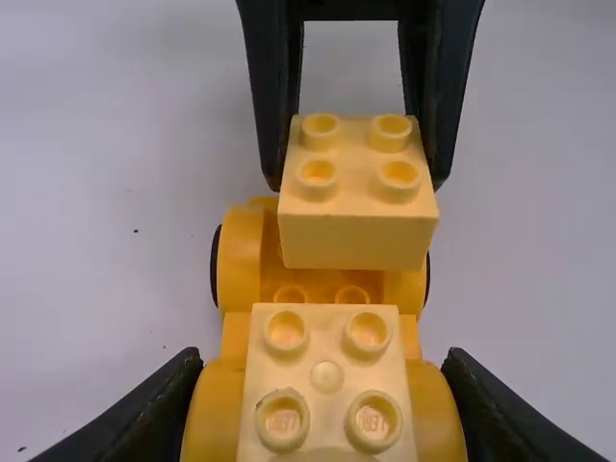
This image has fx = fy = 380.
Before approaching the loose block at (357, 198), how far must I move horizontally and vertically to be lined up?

0.8 centimetres right; 4.5 centimetres up

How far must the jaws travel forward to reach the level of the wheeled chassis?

1.9 centimetres

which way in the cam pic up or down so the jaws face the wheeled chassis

Up

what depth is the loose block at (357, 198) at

7.9 centimetres

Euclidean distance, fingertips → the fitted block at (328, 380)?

2.4 centimetres

